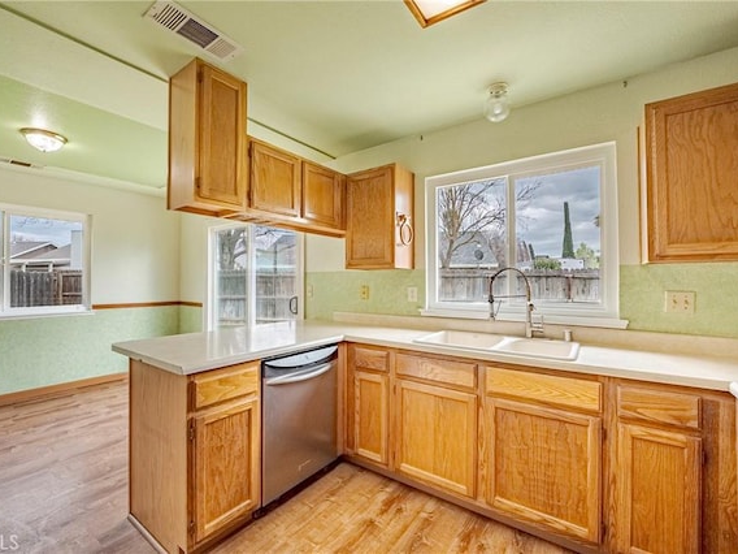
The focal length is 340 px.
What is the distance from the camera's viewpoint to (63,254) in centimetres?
382

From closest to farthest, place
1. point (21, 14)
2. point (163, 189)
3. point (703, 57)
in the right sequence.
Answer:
point (21, 14), point (703, 57), point (163, 189)

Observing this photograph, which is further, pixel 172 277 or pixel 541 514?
pixel 172 277

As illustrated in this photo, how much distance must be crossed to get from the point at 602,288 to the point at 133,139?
144 inches

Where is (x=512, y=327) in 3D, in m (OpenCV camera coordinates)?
(0.95, 0.33, 2.31)

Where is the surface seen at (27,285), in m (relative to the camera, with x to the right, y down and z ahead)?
(-3.67, 0.09, 3.57)

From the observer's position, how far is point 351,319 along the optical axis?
3051mm

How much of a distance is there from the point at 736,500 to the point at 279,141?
10.6 ft

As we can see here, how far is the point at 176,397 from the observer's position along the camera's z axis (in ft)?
4.89

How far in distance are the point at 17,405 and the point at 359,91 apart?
14.4 ft

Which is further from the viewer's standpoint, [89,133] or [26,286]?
[26,286]

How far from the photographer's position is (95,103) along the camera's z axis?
2082mm

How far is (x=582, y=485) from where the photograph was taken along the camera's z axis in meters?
1.59

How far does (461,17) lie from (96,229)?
4484 millimetres

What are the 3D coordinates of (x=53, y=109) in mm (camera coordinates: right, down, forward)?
(-2141, -1133, 2264)

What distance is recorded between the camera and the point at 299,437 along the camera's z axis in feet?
6.52

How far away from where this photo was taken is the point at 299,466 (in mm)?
1994

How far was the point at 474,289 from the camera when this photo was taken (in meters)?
2.57

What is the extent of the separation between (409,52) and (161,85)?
1.43 metres

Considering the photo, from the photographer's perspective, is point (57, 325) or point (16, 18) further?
point (57, 325)

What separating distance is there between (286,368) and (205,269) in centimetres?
330

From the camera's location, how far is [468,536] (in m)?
1.73

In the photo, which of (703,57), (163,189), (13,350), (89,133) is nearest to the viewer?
(703,57)
